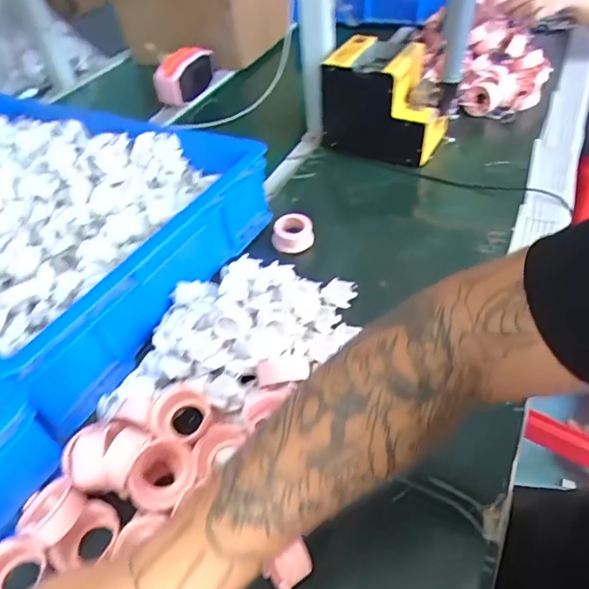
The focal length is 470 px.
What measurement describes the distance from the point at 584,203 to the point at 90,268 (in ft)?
4.067

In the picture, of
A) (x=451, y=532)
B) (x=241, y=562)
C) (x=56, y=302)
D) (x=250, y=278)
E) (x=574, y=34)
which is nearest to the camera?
(x=241, y=562)

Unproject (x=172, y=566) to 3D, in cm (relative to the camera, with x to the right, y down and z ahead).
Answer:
(-6.6, 14.7, 25.5)

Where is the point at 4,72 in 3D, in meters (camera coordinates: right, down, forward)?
(-0.697, -0.534, 1.134)

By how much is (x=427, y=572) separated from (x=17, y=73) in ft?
4.358

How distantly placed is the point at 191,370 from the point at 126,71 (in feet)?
3.705

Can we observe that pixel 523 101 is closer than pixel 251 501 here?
No

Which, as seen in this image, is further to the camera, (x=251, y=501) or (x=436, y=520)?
(x=436, y=520)

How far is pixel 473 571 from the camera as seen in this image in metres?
0.373

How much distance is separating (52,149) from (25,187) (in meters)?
0.103

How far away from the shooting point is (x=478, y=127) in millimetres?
815

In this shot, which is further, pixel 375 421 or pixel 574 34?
pixel 574 34

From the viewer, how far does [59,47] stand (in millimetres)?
1157

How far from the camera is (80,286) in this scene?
0.496 m

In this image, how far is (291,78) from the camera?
0.843 meters

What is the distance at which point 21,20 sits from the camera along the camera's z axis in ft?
3.558

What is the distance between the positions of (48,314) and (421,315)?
1.292ft

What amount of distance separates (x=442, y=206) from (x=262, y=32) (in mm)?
767

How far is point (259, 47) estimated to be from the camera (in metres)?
1.210

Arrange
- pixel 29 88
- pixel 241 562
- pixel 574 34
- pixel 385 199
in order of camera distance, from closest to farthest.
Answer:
1. pixel 241 562
2. pixel 385 199
3. pixel 574 34
4. pixel 29 88

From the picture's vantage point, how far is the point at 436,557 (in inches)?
15.20

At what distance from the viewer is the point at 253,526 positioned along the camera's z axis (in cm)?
26.1

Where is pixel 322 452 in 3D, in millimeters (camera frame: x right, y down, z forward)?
(16, 91, 272)
